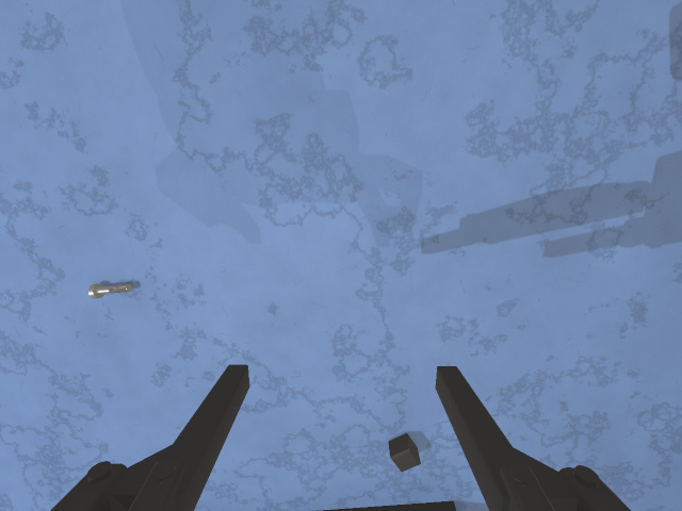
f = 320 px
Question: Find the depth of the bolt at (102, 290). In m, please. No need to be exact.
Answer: 0.24 metres

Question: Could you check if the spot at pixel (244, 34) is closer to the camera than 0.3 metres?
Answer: yes

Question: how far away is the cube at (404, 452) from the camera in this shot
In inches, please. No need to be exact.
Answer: 10 inches

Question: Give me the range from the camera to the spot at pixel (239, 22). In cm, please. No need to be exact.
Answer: 19 centimetres

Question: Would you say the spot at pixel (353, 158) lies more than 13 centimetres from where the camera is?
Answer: yes

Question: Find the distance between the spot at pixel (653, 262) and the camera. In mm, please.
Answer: 218 millimetres

